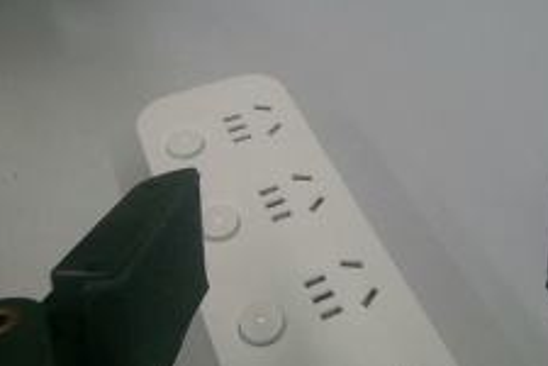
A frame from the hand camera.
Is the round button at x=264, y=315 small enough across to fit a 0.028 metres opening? yes
